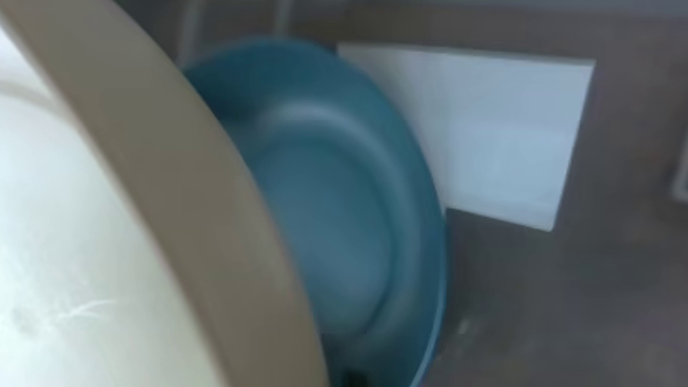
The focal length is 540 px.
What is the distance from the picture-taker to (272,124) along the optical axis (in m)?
0.296

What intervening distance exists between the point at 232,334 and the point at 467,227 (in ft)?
0.701

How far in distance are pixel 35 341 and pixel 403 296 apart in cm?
17.4

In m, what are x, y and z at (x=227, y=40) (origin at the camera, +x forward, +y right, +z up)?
(0.336, -0.073, 0.095)

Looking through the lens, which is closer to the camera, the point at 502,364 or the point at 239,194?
the point at 239,194

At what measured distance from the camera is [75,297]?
0.397 ft

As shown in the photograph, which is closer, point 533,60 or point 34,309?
point 34,309

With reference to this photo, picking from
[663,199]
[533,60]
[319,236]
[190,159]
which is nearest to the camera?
[190,159]

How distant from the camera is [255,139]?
30.2 centimetres

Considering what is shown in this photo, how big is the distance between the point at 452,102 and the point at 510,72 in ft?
0.097

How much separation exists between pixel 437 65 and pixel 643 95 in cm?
9.0

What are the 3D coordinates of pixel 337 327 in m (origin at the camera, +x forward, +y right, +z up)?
(0.288, -0.004, -0.072)

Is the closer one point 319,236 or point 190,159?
point 190,159

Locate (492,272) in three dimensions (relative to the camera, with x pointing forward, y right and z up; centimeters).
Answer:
(25.8, 6.9, -3.7)

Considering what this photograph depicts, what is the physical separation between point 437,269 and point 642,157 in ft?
0.316

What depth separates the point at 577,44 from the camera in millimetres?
242

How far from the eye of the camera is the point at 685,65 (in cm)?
22.3

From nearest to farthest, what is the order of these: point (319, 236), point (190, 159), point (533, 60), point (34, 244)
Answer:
point (190, 159) < point (34, 244) < point (533, 60) < point (319, 236)

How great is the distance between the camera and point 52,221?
0.115m

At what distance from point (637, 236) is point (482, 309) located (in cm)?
7.3

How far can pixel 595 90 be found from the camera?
0.780 feet

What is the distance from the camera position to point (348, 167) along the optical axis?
0.286 metres

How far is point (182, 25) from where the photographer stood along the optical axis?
13.38 inches
